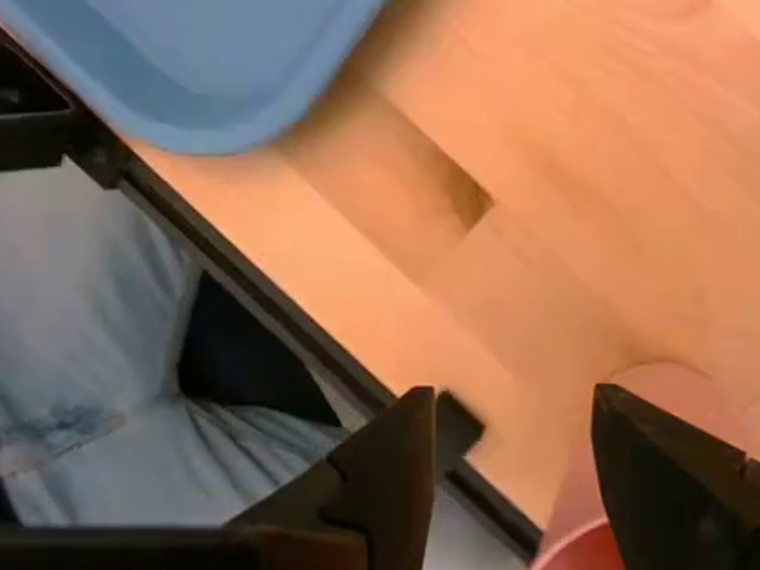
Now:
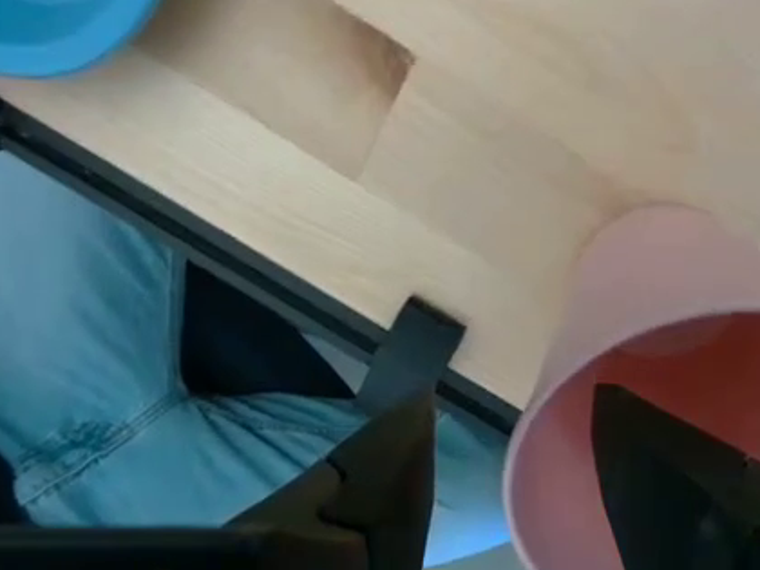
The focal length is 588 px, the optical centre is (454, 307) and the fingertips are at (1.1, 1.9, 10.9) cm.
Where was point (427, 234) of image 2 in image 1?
[469, 341]
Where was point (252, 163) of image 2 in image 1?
[334, 252]
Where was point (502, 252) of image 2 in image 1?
[530, 372]
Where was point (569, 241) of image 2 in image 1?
[591, 377]
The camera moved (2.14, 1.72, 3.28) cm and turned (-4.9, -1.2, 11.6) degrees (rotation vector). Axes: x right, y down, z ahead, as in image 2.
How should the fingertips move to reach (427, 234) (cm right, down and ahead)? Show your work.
Match in image 1: (469, 341)
Lens distortion: small
With the camera's turn undone = (469, 341) rotated by (4.9, 1.2, -11.6) degrees = (483, 286)
Shift in x = 483 - 427 = 56 px
Pixels from centre = 483 - 454 = 29 px
Depth = (focal length × move right - pixels from centre × move ahead) / shift = (588 × 2.14 - 29 × 3.28) / 56 = (1258.32 - 95.12) / 56 = 1163.2 / 56 = 20.8 cm
Right of the camera = (x - centre x) × depth / focal length = (427 - 454) × 20.8 / 588 = -1.0 cm
Down from the camera = (y - centre y) × depth / focal length = (234 - 307) × 20.8 / 588 = -2.6 cm
From the fingertips = (right, down, depth) - fingertips = (-1.0, -2.6, 20.8) - (1.1, 1.9, 10.9) = (-2.1, -4.5, 9.9) cm
Between the fingers? no
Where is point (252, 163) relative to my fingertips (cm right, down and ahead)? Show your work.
Match in image 1: (334, 252)
Lens distortion: small
With the camera's turn undone = (334, 252) rotated by (4.9, 1.2, -11.6) degrees = (332, 226)
Shift in x = 332 - 252 = 80 px
Pixels from centre = 332 - 454 = -122 px
Depth = (focal length × move right - pixels from centre × move ahead) / shift = (588 × 2.14 - (-122) × 3.28) / 80 = (1258.32 - (-400.16)) / 80 = 1658.48 / 80 = 20.7 cm
Right of the camera = (x - centre x) × depth / focal length = (252 - 454) × 20.7 / 588 = -7.1 cm
Down from the camera = (y - centre y) × depth / focal length = (163 - 307) × 20.7 / 588 = -5.1 cm
From the fingertips = (right, down, depth) - fingertips = (-7.1, -5.1, 20.7) - (1.1, 1.9, 10.9) = (-8.2, -7.0, 9.8) cm
Between the fingers? no
